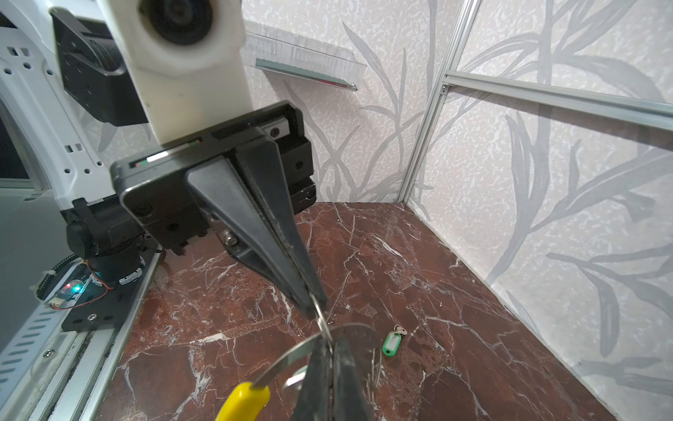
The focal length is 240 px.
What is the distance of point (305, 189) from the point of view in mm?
168

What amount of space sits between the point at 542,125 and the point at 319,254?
0.543 metres

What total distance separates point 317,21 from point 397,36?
225 millimetres

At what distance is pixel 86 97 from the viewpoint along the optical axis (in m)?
0.181

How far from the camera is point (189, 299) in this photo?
0.407 metres

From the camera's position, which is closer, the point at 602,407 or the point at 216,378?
the point at 216,378

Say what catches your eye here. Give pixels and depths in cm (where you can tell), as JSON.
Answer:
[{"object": "table", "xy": [449, 372], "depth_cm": 38.2}, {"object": "keyring", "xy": [392, 343]}]

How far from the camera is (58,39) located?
0.176 meters

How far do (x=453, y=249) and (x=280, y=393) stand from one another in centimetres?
56.5

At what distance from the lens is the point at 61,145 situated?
0.976 ft

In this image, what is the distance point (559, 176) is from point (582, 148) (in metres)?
0.055

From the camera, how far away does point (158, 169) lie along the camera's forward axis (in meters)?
0.108

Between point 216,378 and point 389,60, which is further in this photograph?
point 389,60

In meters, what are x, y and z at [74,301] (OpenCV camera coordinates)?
(-0.390, 0.128, 0.363)

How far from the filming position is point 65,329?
33.0 cm

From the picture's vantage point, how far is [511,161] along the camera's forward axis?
0.554m

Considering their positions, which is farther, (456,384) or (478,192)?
(478,192)

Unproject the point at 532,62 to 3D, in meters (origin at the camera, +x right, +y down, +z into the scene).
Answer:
(0.442, -0.302, 0.511)
